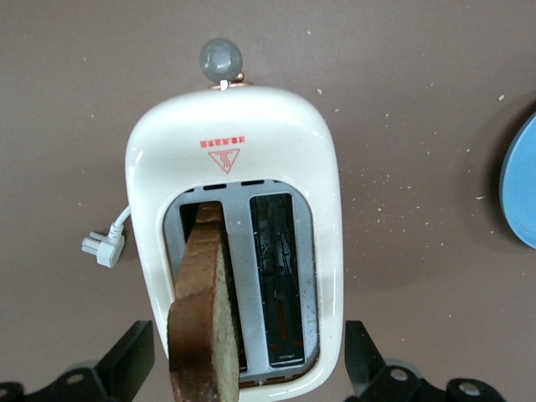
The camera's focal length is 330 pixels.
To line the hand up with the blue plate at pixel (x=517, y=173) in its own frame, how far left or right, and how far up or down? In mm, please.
Shift 286mm to the right and 79mm up.
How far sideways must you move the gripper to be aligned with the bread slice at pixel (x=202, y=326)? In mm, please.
Close to 20mm to the left.
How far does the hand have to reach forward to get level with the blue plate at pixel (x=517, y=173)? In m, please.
Roughly 0.202m ahead of the tips.
